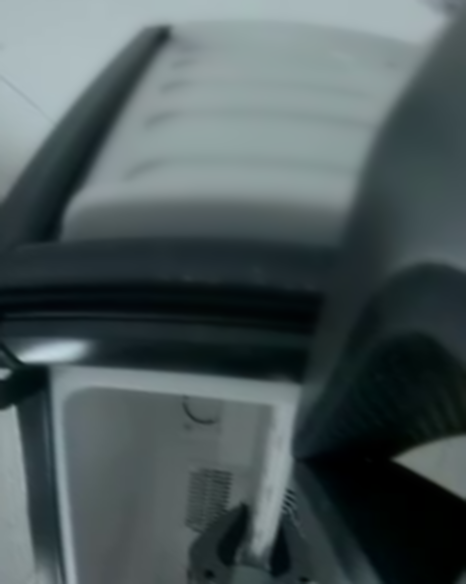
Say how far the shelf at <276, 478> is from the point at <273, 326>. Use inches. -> The real-world distance between the shelf at <276, 478> and the point at <273, 326> is approximately 5.0 inches.
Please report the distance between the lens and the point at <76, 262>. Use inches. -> From the viewpoint of this photo, the point at <76, 262> is 4.1 inches away.
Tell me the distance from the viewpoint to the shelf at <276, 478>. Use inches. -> The shelf at <276, 478> has a depth from the camera of 7.4 inches.
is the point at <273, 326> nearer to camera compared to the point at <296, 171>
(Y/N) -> Y
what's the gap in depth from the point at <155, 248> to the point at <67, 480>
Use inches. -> The depth of the point at <67, 480> exceeds that of the point at <155, 248> by 1.1 inches.
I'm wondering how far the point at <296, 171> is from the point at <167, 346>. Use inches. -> The real-world distance between the point at <167, 346> and the point at <296, 171> is approximately 4.3 inches.
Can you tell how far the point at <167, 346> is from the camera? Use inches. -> The depth of the point at <167, 346> is 4.1 inches.
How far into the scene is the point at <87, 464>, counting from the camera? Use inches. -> Measured from the camera, the point at <87, 464> is 6.2 inches away.
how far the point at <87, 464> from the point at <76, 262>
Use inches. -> From the point at <87, 464> to the point at <76, 262> it is 4.6 inches.
